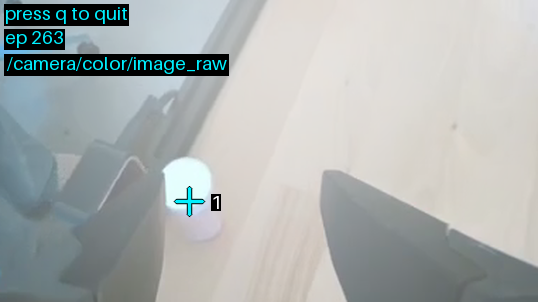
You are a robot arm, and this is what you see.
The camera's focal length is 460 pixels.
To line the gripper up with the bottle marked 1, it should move 0.02 metres left and 0.06 metres down.
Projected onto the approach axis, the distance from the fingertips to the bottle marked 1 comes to 0.09 metres.
